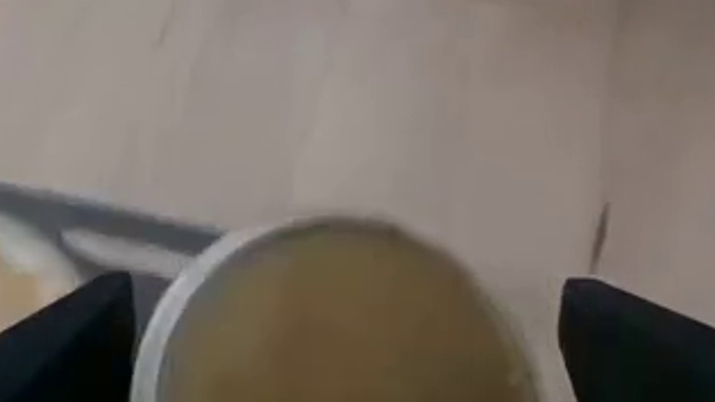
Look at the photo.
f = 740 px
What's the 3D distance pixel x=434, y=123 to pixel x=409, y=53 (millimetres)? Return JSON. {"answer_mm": 31}
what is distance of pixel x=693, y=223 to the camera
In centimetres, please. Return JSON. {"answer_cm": 24.6}
